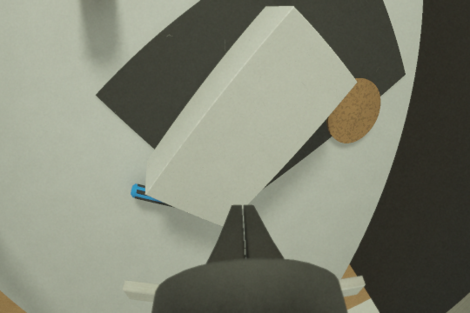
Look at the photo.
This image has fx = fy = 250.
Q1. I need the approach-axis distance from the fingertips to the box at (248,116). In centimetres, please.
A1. 7.6 centimetres.

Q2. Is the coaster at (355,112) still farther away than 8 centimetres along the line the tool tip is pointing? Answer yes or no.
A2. Yes.

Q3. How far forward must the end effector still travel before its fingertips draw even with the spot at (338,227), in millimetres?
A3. 174 millimetres.

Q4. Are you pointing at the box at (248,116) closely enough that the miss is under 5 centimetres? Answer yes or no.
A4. Yes.

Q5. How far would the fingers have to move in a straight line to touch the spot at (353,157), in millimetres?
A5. 261 millimetres.

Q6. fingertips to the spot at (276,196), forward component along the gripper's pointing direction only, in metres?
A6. 0.145 metres.

